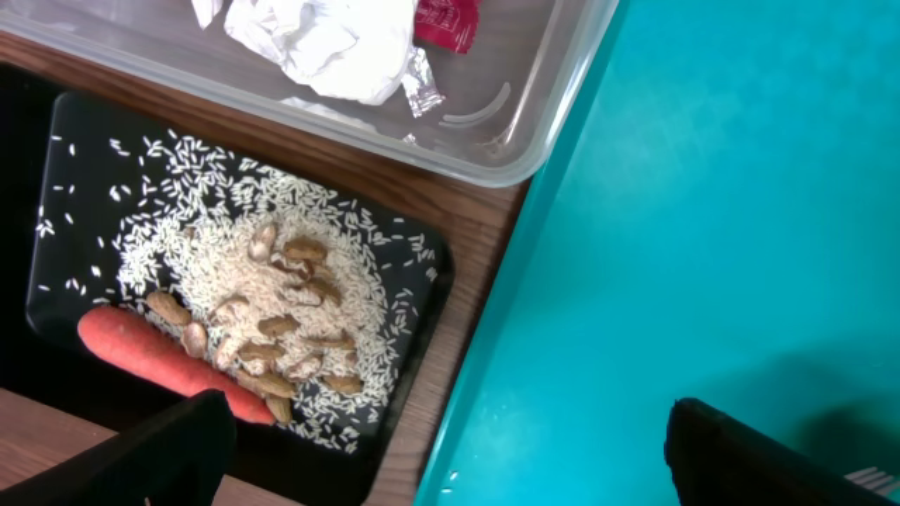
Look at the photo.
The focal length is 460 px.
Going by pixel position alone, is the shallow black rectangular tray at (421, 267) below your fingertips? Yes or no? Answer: No.
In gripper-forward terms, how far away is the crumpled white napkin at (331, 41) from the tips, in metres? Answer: Still 0.149 metres.
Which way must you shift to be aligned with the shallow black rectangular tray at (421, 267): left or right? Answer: Left, I think.
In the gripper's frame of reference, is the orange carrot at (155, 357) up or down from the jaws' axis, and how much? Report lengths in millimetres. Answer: In the gripper frame, the vertical correction needed to align with the orange carrot at (155, 357) is 109 millimetres down.
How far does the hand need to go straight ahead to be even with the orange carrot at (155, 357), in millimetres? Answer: About 153 millimetres, forward only.
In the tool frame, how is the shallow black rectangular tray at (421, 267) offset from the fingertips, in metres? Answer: It's 0.018 metres left, 0.054 metres down and 0.170 metres forward in the gripper's frame.
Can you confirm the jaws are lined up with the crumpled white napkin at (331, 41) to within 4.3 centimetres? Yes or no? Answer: no
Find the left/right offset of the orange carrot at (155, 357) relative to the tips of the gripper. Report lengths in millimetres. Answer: It comes to 184 millimetres left.
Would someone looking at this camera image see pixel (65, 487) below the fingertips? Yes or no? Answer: Yes.
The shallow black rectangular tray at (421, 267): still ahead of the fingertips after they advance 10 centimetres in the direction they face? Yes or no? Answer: yes
